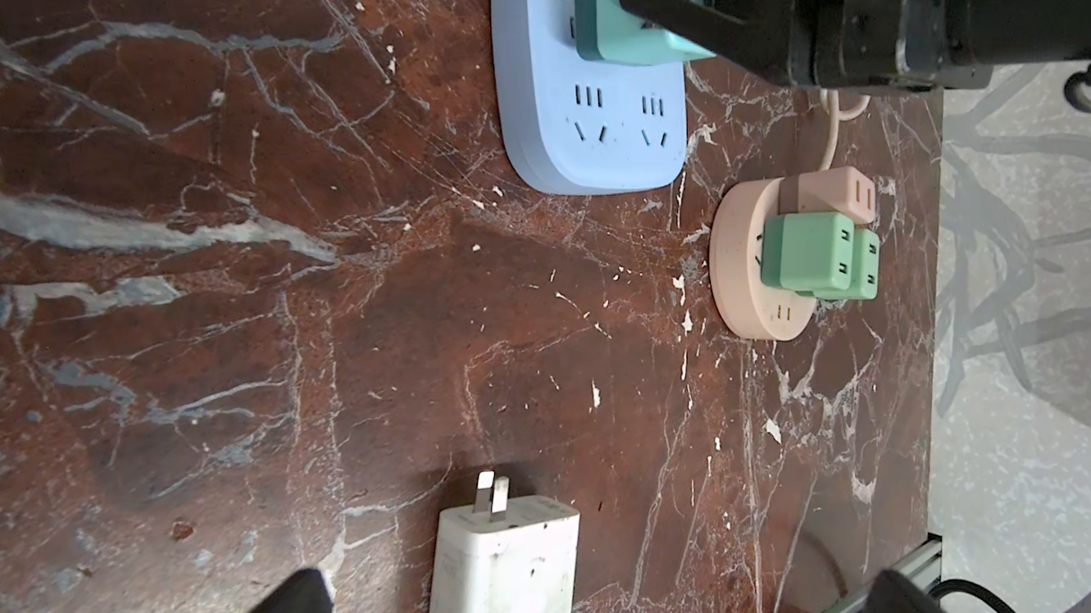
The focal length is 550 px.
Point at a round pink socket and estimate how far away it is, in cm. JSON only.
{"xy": [760, 295], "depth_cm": 34.2}
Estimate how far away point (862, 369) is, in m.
0.537
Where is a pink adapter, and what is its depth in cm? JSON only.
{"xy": [836, 192], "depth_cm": 32.8}
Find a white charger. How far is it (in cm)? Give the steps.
Position in the image: (504, 601)
Edge pixels: (431, 582), (572, 596)
Size in the image = sqrt((572 - 431)^2 + (596 - 582)^2) = 142 px
True size: about 5.7 cm
Distance = focal length * true size / size in the image = 550 * 5.7 / 142 = 22.1 cm
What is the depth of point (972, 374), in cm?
71.5
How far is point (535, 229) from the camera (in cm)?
25.6
